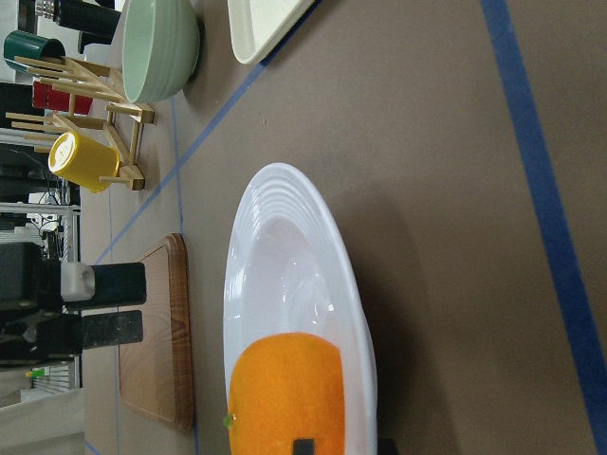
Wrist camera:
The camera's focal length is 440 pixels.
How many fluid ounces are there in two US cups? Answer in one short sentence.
Two US cups hold 16 US fluid ounces.
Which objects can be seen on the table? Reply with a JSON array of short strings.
["orange fruit", "white dish", "light green bowl", "wooden rack", "yellow mug", "red mug", "dark green mug", "wooden board", "cream tray", "blue tape"]
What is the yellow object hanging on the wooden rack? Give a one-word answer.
Mug
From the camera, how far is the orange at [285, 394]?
Approximately 0.185m.
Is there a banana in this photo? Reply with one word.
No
